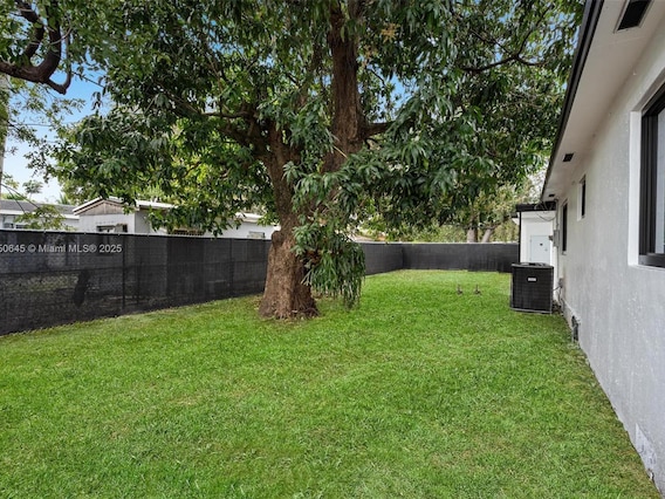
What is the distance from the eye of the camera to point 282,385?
3418mm

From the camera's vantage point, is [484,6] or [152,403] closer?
[152,403]

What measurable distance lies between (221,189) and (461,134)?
4.96 metres

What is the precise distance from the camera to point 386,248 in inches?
612

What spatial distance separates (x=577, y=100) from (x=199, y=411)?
12.3ft

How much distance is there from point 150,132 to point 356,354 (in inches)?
156

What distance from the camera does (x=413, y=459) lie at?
2.22 metres

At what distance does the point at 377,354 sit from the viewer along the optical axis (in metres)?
4.36

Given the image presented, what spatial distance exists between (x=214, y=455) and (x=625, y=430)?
2568 mm

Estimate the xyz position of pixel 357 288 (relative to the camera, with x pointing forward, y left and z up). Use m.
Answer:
(5.06, -0.33, -0.50)

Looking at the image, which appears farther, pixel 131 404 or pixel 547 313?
pixel 547 313

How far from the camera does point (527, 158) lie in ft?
20.6

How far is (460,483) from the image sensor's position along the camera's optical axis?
2.00 metres

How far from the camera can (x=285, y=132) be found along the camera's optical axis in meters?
6.02

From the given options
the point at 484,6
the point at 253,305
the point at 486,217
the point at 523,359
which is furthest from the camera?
the point at 253,305

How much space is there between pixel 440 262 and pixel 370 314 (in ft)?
36.1

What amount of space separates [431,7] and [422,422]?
3605 millimetres

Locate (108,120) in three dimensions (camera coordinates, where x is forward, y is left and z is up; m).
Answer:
(5.38, 2.98, 1.72)

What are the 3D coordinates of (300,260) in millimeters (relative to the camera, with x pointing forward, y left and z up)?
(6225, 500, -174)

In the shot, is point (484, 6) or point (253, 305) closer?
point (484, 6)

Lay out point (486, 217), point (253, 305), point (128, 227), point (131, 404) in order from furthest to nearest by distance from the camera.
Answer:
point (128, 227) > point (253, 305) > point (486, 217) > point (131, 404)

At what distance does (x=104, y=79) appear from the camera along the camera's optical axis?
5482 millimetres

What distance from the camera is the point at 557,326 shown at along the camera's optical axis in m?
5.74
